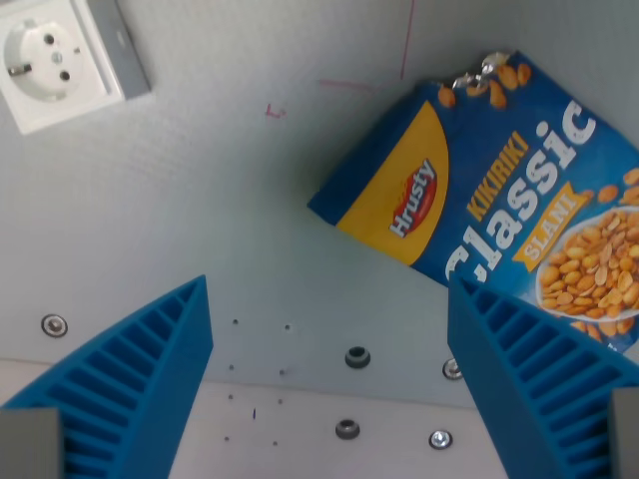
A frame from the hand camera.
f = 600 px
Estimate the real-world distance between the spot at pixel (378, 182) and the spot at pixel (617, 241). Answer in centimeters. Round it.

15 cm

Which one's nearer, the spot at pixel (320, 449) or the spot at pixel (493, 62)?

The spot at pixel (493, 62)

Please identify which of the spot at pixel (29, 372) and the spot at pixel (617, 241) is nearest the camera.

The spot at pixel (617, 241)

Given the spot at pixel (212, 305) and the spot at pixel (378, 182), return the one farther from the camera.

The spot at pixel (212, 305)

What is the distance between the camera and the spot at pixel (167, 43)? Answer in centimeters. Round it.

35 cm

